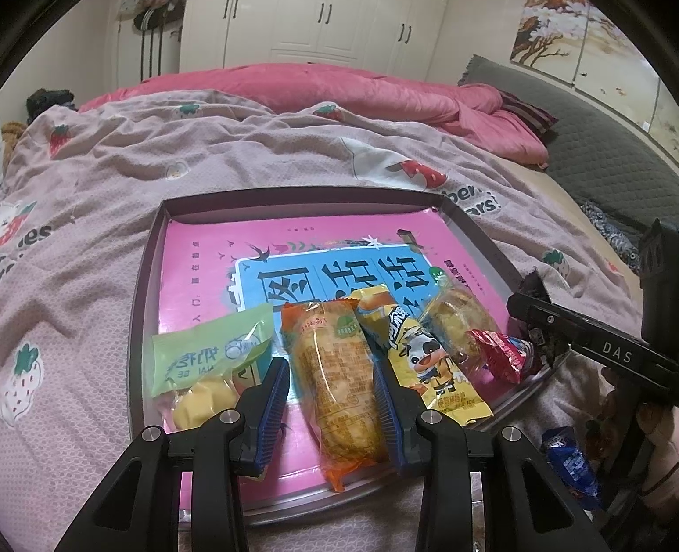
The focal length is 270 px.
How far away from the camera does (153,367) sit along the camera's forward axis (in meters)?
0.12

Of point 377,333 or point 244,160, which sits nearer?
point 377,333

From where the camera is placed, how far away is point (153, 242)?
0.528 feet

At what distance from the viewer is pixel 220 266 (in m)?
0.19

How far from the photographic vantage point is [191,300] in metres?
0.16

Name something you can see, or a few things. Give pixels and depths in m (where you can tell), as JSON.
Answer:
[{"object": "red packet", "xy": [501, 354], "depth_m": 0.141}, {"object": "tray", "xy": [139, 311], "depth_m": 0.123}, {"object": "orange bread packet", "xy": [339, 389], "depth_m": 0.116}, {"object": "pink blanket", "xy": [98, 213]}]

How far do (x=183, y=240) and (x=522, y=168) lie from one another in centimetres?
119.5

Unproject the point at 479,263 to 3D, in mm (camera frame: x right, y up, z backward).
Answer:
(148, 15, -259)

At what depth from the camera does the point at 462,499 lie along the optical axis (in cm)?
4.2

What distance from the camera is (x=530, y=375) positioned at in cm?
15.4

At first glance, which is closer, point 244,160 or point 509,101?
point 244,160

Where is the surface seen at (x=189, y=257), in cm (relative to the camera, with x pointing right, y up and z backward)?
(-11.4, 1.5, -18.5)

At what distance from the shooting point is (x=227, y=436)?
64mm

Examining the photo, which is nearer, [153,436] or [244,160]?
[153,436]

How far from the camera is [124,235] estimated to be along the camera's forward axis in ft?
0.59

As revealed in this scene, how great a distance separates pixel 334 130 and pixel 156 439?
0.46m

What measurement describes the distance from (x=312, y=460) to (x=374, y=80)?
882 mm

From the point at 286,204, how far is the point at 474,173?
38.3 centimetres
